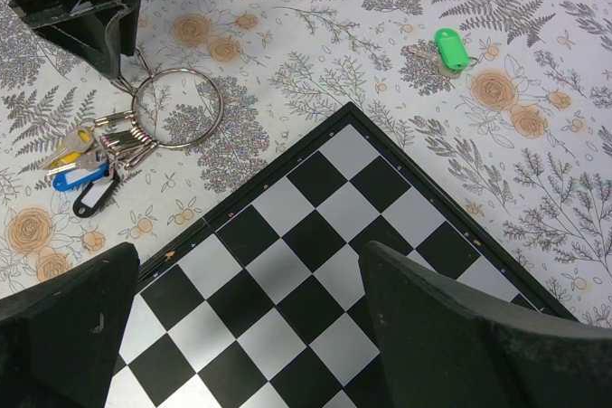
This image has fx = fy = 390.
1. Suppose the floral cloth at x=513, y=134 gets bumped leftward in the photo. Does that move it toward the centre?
yes
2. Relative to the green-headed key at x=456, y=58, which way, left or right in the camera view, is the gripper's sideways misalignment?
left
